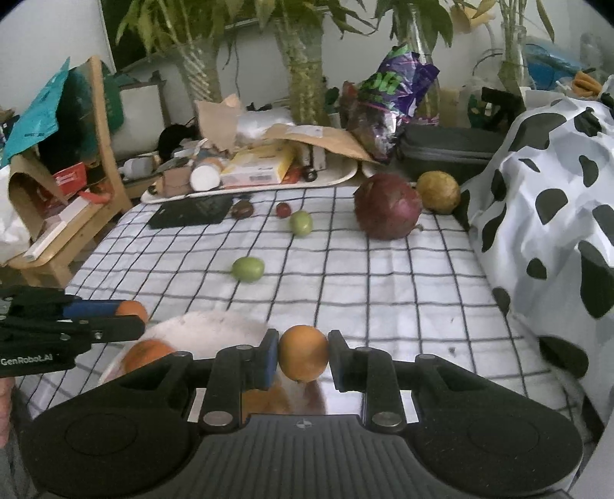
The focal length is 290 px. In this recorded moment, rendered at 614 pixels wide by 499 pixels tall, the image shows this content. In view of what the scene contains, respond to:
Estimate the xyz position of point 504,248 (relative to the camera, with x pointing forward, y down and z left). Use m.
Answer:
(0.245, -0.019, -0.208)

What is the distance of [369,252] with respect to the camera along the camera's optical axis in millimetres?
317

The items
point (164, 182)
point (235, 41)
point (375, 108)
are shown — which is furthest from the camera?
point (235, 41)

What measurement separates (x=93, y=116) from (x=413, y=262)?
100.4 centimetres

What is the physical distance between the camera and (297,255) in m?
0.331

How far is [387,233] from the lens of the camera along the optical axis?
1.001ft

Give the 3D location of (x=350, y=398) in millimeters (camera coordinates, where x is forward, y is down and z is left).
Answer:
(199, 99, -35)

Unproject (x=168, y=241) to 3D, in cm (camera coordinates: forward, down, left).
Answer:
(39.9, -3.9, 20.5)

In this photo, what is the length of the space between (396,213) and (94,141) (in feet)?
3.132

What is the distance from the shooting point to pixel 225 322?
23.8 cm

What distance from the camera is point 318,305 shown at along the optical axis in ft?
0.893

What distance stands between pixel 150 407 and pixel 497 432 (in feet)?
0.258

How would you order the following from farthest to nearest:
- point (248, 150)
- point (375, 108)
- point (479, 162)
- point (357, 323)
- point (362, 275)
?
point (248, 150), point (375, 108), point (479, 162), point (362, 275), point (357, 323)

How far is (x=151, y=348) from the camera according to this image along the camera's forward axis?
0.629ft

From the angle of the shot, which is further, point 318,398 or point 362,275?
point 362,275

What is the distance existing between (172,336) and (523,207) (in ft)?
1.239

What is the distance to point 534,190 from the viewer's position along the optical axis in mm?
233

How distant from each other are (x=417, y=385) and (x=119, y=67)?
1.433m

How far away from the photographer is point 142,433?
4.5 centimetres

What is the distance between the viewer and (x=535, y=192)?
9.17 inches

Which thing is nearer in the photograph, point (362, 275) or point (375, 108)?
point (362, 275)

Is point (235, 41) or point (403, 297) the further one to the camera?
point (235, 41)

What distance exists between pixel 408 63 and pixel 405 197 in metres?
0.268
